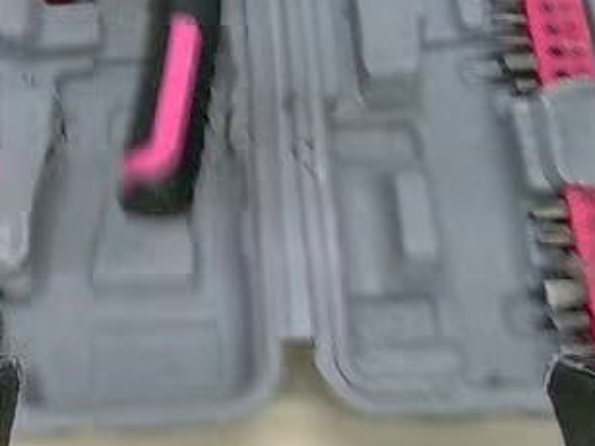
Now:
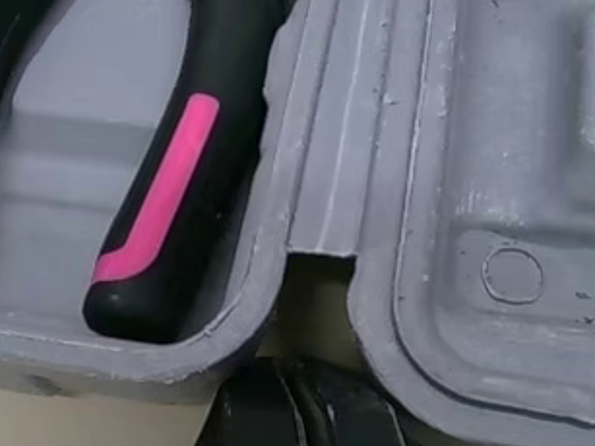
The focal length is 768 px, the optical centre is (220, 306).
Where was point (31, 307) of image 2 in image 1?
[139, 388]
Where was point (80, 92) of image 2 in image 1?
[128, 258]
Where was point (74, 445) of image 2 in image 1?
out of view
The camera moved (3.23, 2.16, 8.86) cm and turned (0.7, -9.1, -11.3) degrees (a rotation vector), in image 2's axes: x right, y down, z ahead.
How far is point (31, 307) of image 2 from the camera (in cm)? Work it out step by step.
Same point in image 1: (139, 388)
Lens distortion: small
Corrected for the turn = (139, 388) rotated by (-0.7, 9.1, 11.3) degrees = (245, 392)
Shift in x = 245 - 31 = 214 px
Pixels from centre = 245 - 220 = 25 px
Depth = (focal length * move right - pixels from centre * move ahead) / shift = (768 * 3.23 - 25 * 8.86) / 214 = (2480.64 - 221.5) / 214 = 2259.14 / 214 = 10.6 cm
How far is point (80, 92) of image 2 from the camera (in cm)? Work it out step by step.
Same point in image 1: (128, 258)
Lens distortion: small
Corrected for the turn = (128, 258) rotated by (-0.7, 9.1, 11.3) degrees = (260, 263)
Shift in x = 260 - 80 = 180 px
Pixels from centre = 260 - 220 = 40 px
Depth = (focal length * move right - pixels from centre * move ahead) / shift = (768 * 3.23 - 40 * 8.86) / 180 = (2480.64 - 354.4) / 180 = 2126.24 / 180 = 11.8 cm
